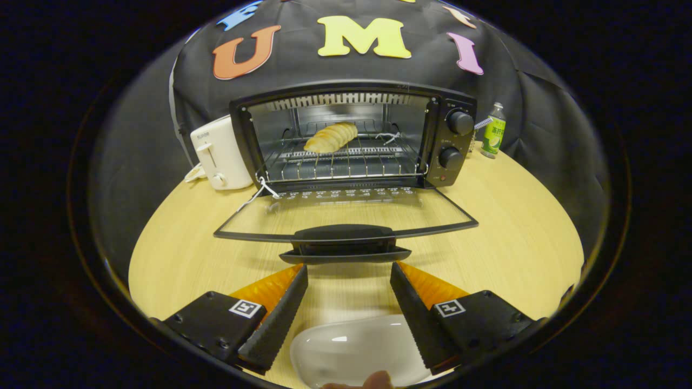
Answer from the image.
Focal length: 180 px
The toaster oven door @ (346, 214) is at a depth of 23.6 cm.
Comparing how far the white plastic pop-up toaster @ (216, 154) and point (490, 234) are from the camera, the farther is the white plastic pop-up toaster @ (216, 154).
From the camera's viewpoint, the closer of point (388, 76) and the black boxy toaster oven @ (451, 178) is the black boxy toaster oven @ (451, 178).
